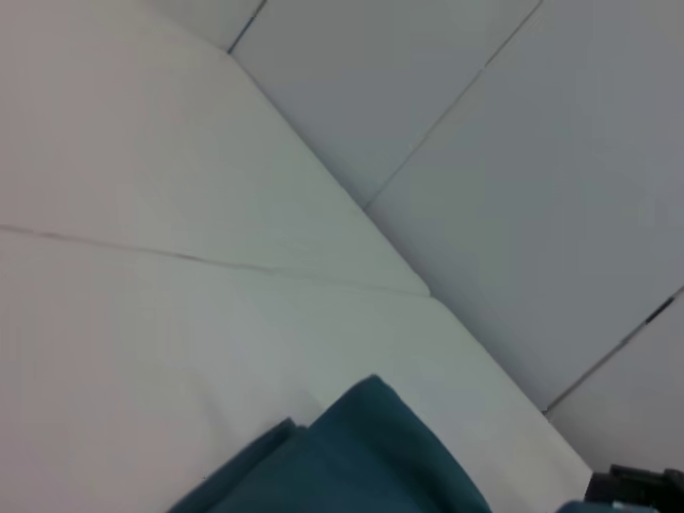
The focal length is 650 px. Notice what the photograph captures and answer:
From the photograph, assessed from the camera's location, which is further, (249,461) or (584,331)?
(584,331)

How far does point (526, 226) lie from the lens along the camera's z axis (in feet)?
2.845

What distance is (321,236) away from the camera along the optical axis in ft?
2.454

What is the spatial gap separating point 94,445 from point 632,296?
68.0cm

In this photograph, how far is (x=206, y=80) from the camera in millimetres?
922

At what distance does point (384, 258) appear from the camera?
2.812 ft

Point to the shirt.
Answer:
(363,454)

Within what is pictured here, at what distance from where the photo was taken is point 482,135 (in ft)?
2.982

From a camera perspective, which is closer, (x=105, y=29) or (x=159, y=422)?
(x=159, y=422)

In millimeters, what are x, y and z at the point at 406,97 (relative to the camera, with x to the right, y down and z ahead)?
(107, -245, 976)

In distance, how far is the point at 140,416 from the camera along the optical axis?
33.7 cm

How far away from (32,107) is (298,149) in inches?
20.27

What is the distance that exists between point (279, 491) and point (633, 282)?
60.1 cm

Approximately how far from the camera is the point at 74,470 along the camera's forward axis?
28.5 centimetres

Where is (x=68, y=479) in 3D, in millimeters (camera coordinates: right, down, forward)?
(-113, 93, 280)

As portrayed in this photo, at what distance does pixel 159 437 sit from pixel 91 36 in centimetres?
55.1

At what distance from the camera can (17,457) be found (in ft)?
0.888

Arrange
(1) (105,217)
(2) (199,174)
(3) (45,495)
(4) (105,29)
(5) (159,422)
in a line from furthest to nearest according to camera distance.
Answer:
1. (4) (105,29)
2. (2) (199,174)
3. (1) (105,217)
4. (5) (159,422)
5. (3) (45,495)
